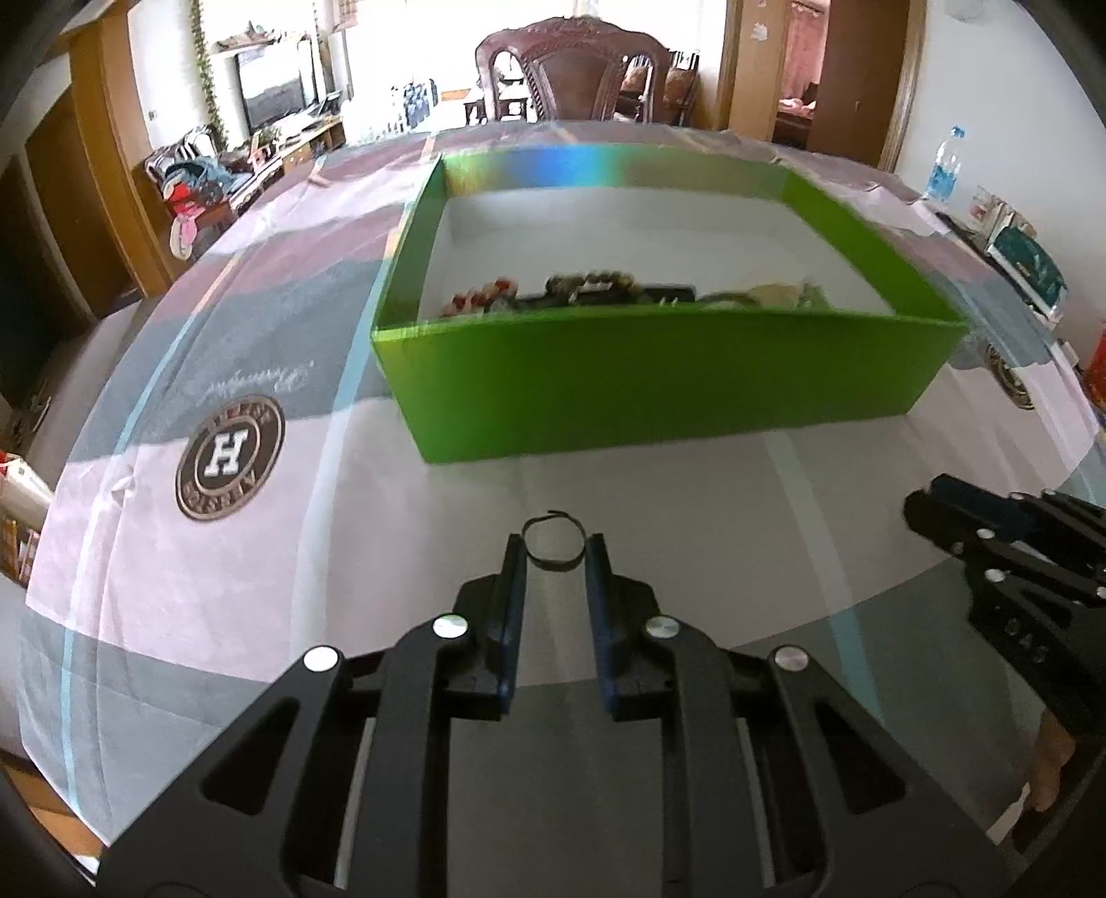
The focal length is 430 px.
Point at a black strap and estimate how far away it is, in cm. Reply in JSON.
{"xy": [539, 562], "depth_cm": 15.3}
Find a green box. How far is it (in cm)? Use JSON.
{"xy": [558, 378], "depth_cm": 14.4}
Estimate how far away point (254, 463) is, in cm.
17.8
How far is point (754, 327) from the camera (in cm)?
13.2
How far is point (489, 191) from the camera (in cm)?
26.5
